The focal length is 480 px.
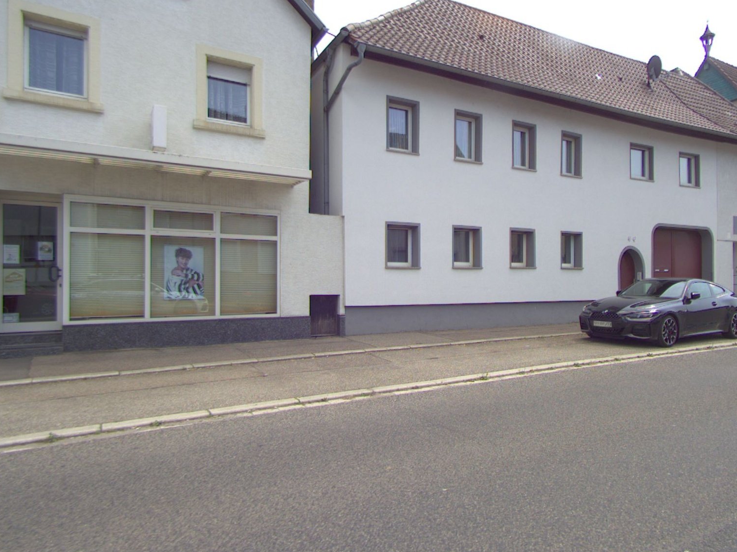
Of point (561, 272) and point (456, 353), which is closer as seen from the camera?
point (456, 353)

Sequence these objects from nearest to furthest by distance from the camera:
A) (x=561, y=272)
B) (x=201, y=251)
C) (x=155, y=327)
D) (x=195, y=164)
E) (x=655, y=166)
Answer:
1. (x=195, y=164)
2. (x=155, y=327)
3. (x=201, y=251)
4. (x=561, y=272)
5. (x=655, y=166)

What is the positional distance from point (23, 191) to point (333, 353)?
19.1 feet

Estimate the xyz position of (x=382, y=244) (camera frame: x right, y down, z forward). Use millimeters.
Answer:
(327, -701, 11028)

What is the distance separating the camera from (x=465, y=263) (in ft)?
40.0

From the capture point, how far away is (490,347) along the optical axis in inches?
362

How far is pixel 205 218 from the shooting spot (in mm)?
9441

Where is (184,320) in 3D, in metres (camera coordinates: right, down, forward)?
(-3.39, 0.79, 8.98)

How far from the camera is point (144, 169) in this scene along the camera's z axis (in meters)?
8.69

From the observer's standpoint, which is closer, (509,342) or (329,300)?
(509,342)

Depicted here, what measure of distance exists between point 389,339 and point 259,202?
372 cm

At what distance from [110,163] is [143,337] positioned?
2.95 meters

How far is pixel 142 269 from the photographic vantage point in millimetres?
8670

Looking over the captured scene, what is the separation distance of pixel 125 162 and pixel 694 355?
10.6m

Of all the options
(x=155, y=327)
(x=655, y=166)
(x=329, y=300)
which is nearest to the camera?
(x=155, y=327)

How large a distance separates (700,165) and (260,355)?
1658 centimetres

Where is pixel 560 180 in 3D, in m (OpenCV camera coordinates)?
(5.52, -2.63, 13.64)

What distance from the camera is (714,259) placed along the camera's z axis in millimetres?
16830

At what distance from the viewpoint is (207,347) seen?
28.0 feet

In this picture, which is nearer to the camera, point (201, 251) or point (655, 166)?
point (201, 251)

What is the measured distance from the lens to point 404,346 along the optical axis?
918 cm

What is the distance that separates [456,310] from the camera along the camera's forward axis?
12.0 metres

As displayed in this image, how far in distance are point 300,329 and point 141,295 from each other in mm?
3071
